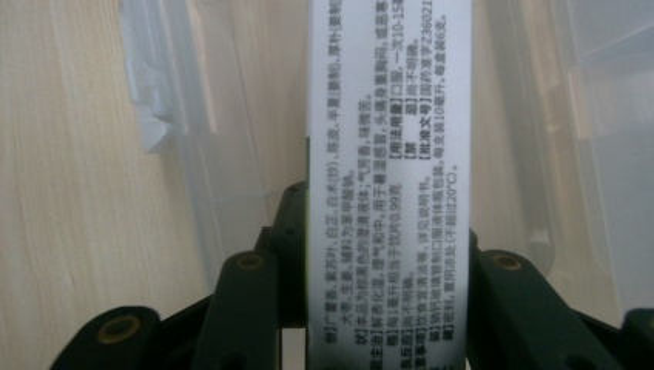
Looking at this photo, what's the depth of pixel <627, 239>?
220mm
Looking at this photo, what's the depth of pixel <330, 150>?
64mm
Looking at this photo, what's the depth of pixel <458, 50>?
65mm
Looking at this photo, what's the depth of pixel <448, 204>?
66mm
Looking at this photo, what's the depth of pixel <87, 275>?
203mm
